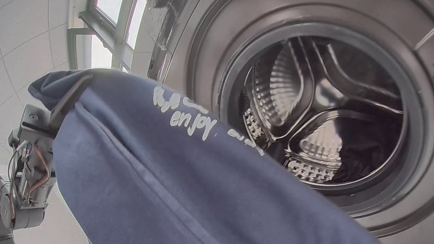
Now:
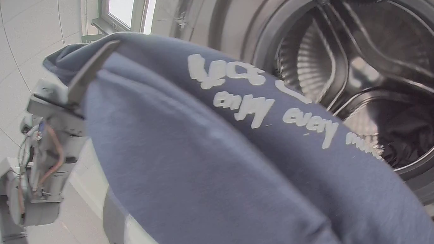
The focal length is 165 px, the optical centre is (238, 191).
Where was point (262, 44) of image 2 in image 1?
[229, 75]
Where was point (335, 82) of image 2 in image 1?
[303, 100]
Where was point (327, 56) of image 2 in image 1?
[298, 75]
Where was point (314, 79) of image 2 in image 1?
[287, 93]
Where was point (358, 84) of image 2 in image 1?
[324, 101]
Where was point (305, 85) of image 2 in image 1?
[278, 98]
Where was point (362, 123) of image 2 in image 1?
[328, 136]
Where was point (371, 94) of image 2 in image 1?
[334, 113]
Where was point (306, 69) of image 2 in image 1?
[277, 86]
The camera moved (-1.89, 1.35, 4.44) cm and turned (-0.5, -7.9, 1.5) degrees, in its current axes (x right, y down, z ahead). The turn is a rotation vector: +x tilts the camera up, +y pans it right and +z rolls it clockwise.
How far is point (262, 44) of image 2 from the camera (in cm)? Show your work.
Same point in image 1: (229, 75)
Lens distortion: too large to triangulate
Estimated depth ≈ 16.3 cm
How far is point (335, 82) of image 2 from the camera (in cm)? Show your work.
Same point in image 1: (303, 100)
Lens distortion: too large to triangulate
Estimated depth ≈ 35.2 cm
